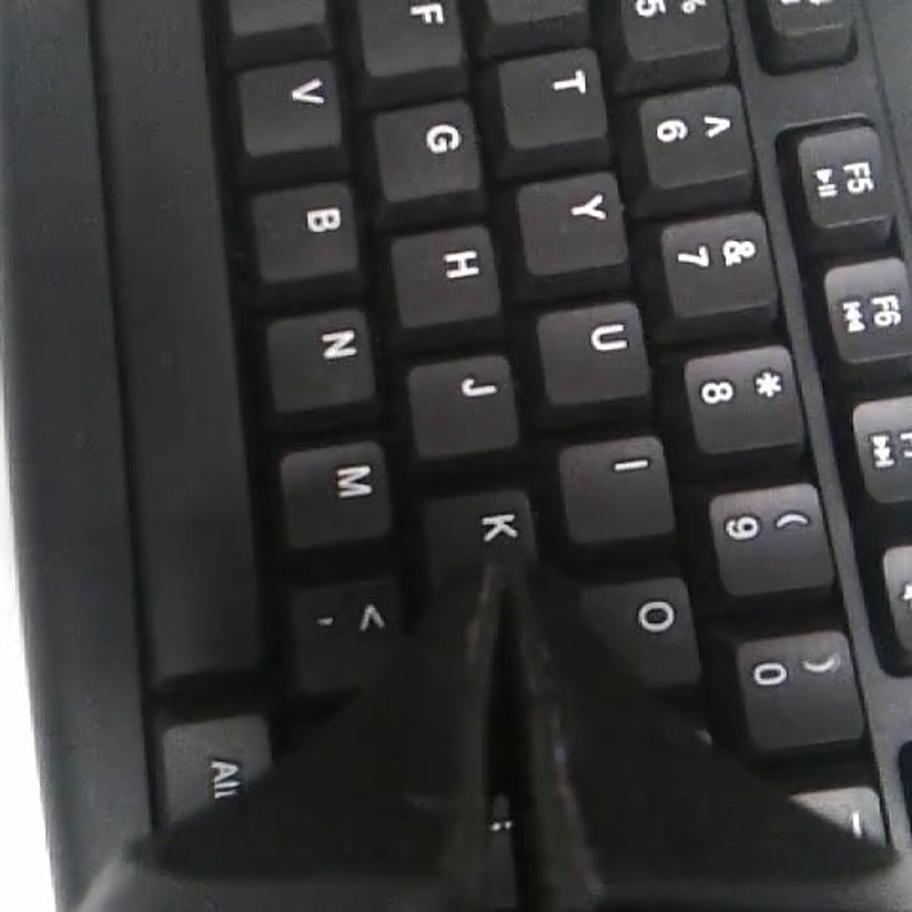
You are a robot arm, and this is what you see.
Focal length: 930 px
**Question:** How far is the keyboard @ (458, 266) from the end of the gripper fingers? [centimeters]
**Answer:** 5.8

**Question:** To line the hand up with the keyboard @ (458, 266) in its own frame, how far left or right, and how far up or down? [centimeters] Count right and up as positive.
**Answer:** (-0.6, 4.7)

